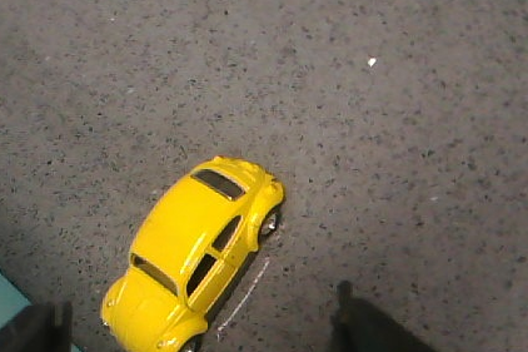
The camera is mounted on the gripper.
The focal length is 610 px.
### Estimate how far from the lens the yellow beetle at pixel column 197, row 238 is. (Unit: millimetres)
That's 260mm.

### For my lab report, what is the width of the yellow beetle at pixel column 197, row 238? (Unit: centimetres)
About 4.8cm across.

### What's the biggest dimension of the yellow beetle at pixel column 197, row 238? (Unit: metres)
Somewhere around 0.102m.

